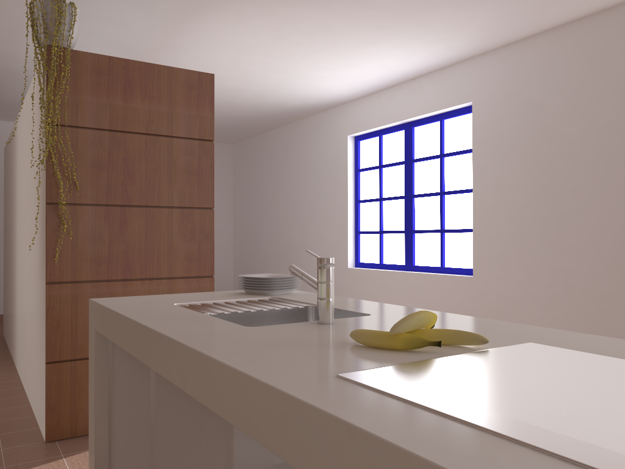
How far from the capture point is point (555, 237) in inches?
150

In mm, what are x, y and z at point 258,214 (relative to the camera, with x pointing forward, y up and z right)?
(7660, 281, -764)

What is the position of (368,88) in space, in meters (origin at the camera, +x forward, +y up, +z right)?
(5.31, 1.43, 0.55)

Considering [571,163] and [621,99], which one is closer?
[621,99]

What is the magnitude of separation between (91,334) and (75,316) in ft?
3.00

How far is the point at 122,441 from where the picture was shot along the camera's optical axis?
1764mm

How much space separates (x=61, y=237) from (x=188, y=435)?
1866 mm

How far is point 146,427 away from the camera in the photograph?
153 cm

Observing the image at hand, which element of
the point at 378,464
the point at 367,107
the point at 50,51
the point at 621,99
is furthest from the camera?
the point at 367,107

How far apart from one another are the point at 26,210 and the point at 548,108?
3.67m

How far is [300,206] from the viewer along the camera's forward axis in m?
6.69

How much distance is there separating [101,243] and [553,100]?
3.13 meters

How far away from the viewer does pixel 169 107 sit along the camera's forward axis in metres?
3.06

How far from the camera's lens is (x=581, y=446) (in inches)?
21.9

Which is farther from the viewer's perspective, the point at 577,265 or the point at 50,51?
the point at 577,265

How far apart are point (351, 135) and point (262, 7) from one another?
8.32ft

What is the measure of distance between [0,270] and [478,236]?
572cm

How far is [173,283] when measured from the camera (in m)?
3.06

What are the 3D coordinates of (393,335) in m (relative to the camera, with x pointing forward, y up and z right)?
(1.06, -0.20, 0.16)

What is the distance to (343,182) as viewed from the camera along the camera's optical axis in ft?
19.5

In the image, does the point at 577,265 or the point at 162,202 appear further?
the point at 577,265

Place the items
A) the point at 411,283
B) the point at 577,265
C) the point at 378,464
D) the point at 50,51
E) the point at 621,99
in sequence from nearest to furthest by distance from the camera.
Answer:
the point at 378,464 < the point at 50,51 < the point at 621,99 < the point at 577,265 < the point at 411,283

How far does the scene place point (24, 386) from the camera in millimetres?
3722
